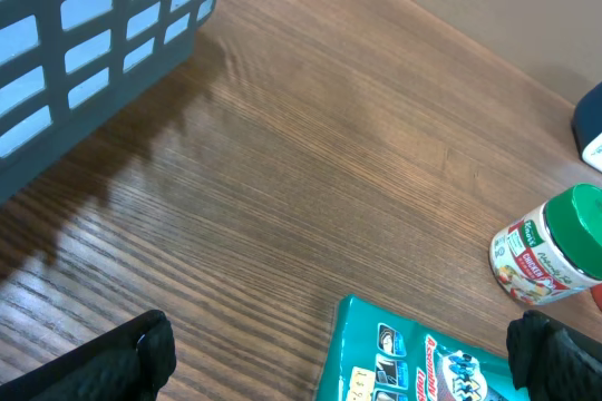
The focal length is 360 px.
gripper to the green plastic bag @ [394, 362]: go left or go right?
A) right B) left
A
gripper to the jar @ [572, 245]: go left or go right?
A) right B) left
A
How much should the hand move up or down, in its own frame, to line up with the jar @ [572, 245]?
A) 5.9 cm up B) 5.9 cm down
B
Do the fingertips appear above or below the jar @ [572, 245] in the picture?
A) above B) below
B
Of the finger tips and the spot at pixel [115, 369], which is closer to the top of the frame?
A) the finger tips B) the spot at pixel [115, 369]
A
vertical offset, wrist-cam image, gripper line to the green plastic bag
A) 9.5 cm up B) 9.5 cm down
B
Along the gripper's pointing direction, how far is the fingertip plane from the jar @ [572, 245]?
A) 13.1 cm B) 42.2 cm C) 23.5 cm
A
